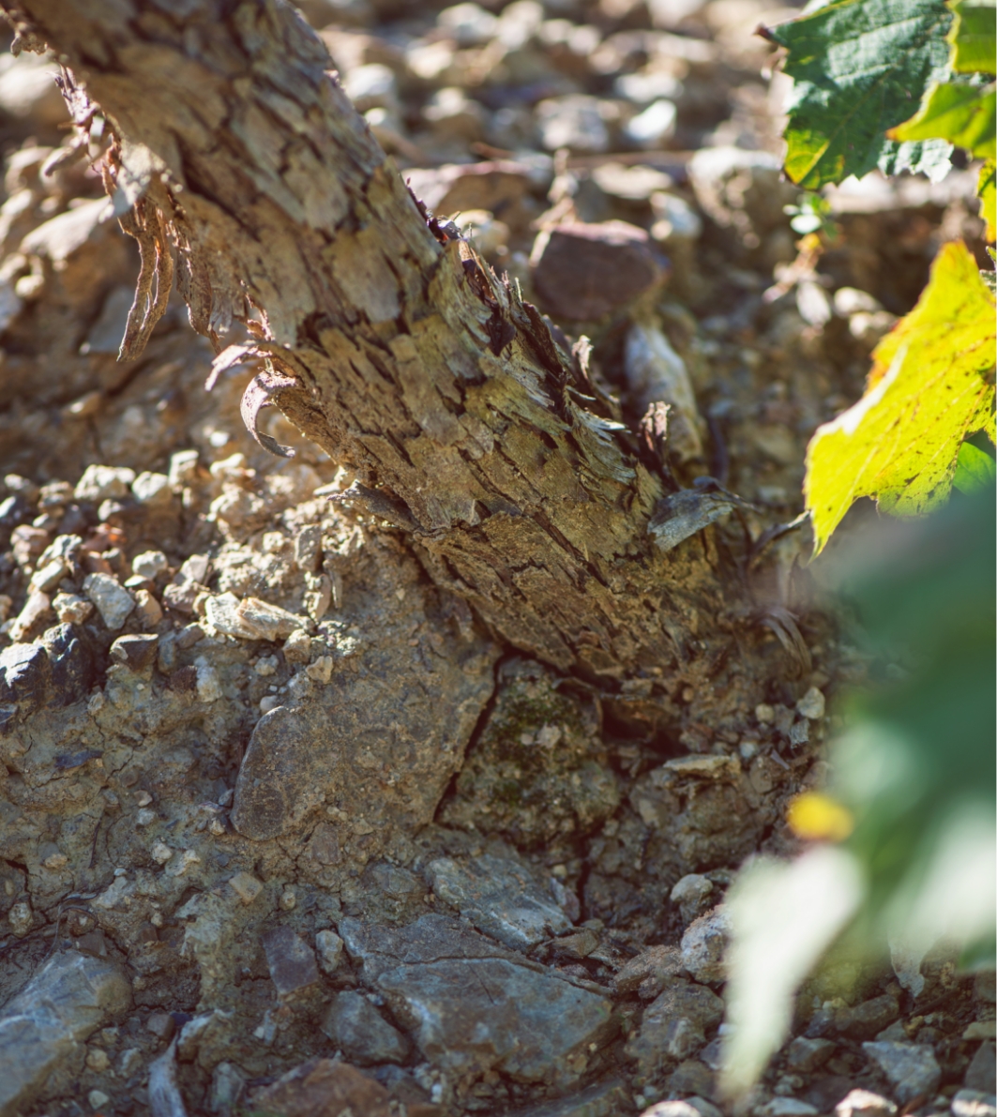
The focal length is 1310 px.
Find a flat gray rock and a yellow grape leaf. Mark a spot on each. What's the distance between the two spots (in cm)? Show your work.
Flat gray rock: pixel (480, 1000), depth ≈ 42.2 cm
Yellow grape leaf: pixel (911, 404), depth ≈ 40.4 cm
Gap in the image plane ≈ 23.2 cm
Depth gap = 42.2 − 40.4 = 1.8 cm
Straight-line distance = √(gap in the image plane² + depth gap²) = √(23.2² + 1.8²) = 23.3 cm
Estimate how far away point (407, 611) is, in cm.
48.7
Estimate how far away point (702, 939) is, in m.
0.435
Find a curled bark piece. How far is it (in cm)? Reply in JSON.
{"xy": [147, 277], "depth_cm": 44.8}
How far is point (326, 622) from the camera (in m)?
0.478
